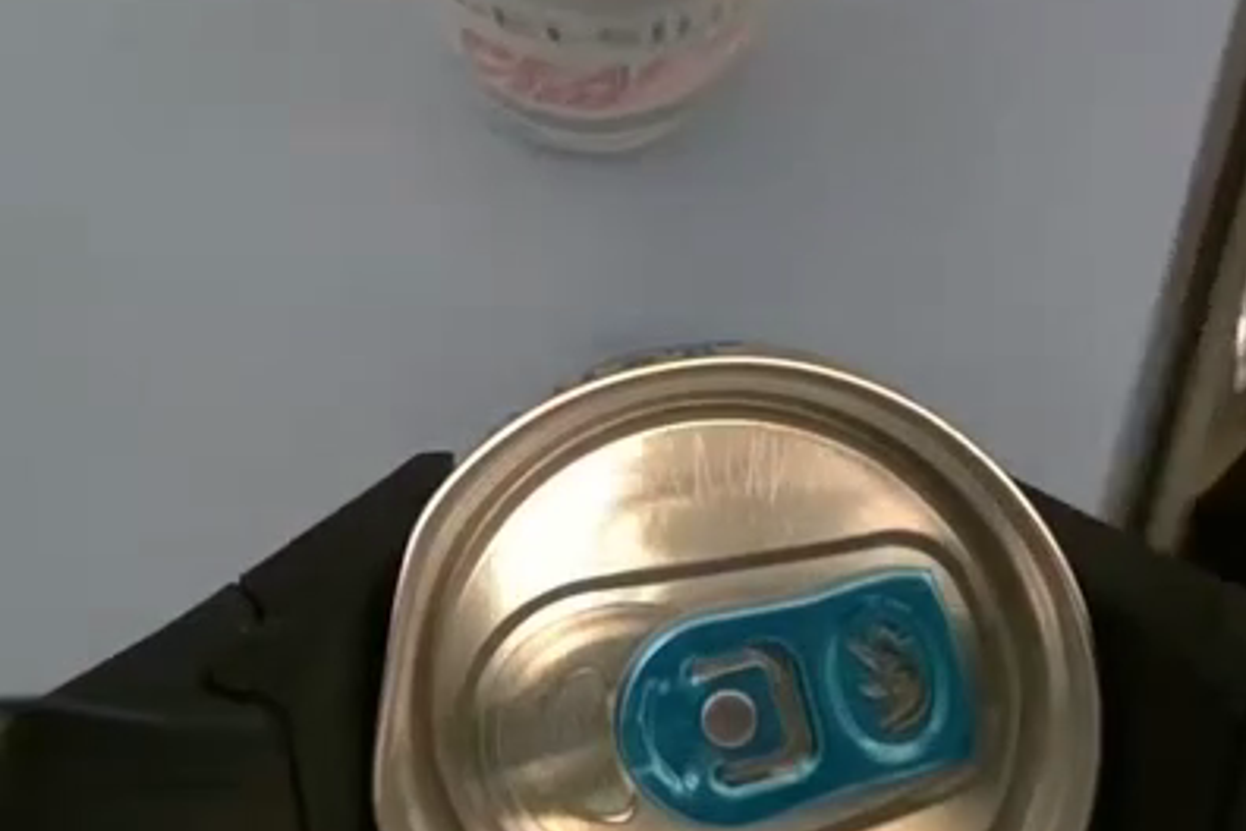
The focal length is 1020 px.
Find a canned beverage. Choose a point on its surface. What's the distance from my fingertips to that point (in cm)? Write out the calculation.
Where the fingertips would meet: at (696, 507), depth ≈ 11.0 cm
Canned beverage: at (740, 678), depth ≈ 7.5 cm
Ahead = object depth − fingertip depth = 7.5 − 11.0 = -3.5 cm
Right of the fingertips ≈ 0.0 cm
Down from the fingertips ≈ 0.7 cm
Straight-line distance = √(ahead² + right² + down²) = √((-3.5)² + 0.0² + 0.7²) = 3.6 cm
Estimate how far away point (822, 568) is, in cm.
7.7
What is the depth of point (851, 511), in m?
0.078
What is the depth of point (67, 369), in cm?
19.5
